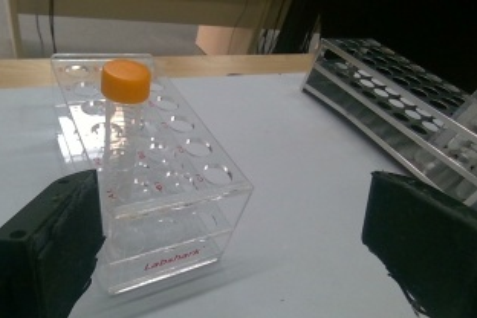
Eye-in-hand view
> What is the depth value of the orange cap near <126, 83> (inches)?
5.4 inches
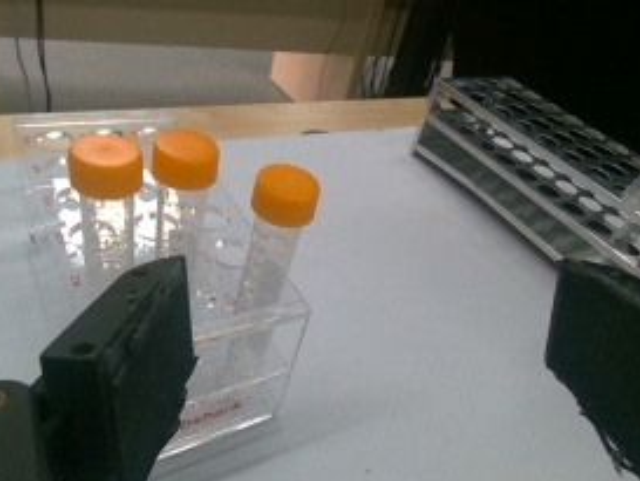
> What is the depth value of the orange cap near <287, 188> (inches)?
6.2 inches
